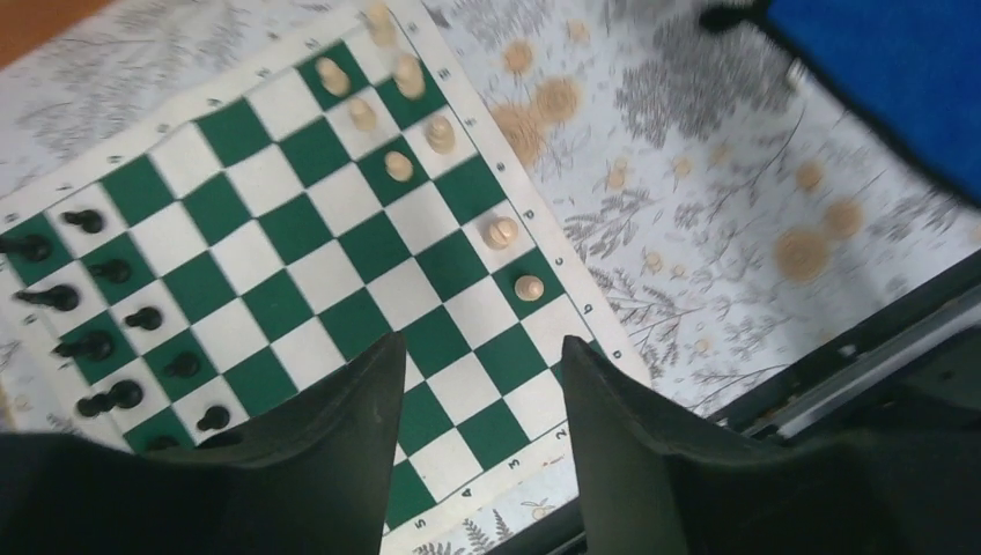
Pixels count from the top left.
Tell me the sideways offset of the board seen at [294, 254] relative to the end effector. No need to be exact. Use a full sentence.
Lining my fingers up with the board takes a sideways move of 128 mm left.
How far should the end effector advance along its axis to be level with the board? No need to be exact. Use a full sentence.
The approach depth from the fingertips to the board is about 141 mm.
